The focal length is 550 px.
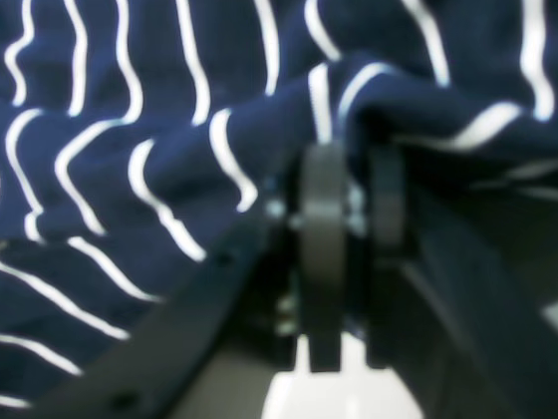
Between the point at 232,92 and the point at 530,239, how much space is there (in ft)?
0.317

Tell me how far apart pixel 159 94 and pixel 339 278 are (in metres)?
0.110

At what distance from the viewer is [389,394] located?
6.09 inches

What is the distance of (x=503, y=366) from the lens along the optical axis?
5.8cm

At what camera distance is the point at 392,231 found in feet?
0.286

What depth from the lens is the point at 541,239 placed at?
0.130m

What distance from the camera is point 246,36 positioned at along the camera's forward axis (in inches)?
6.59

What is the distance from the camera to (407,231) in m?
0.087

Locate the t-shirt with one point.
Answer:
[102, 81]

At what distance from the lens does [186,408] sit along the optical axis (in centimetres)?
6.2

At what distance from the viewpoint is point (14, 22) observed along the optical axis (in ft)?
0.731

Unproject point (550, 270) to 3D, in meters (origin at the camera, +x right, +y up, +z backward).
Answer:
(0.069, -0.016, -0.131)

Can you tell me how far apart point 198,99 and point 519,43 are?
10.0 cm

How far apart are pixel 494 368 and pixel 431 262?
2.2 centimetres

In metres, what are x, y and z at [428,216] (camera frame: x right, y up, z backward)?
(0.025, -0.001, -0.089)
